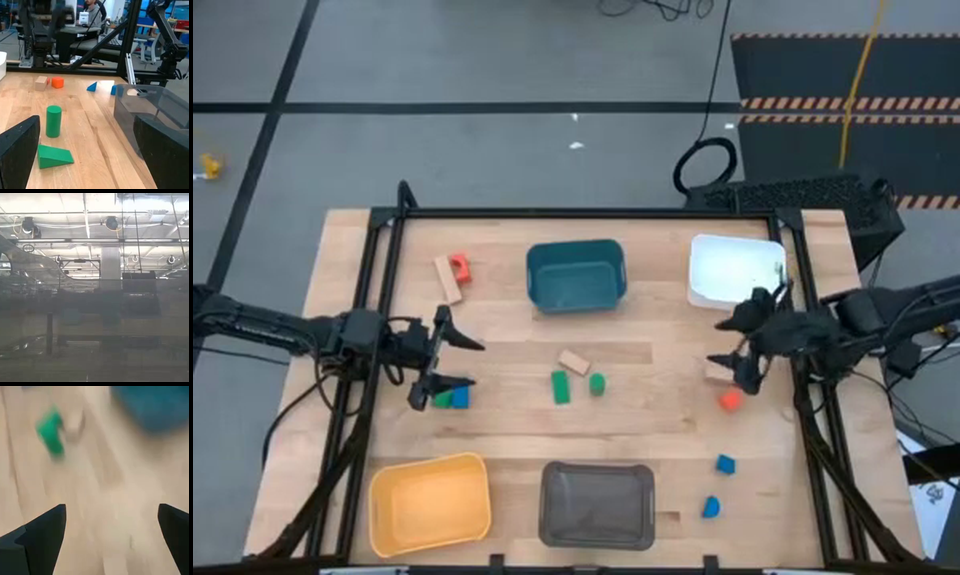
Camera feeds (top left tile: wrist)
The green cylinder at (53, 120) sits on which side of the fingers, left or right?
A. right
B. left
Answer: B
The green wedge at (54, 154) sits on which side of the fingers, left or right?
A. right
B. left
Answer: B
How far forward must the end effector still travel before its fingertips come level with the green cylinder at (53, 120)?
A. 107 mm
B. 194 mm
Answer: B
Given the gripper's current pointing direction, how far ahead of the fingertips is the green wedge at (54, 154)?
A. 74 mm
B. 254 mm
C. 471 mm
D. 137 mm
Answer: D
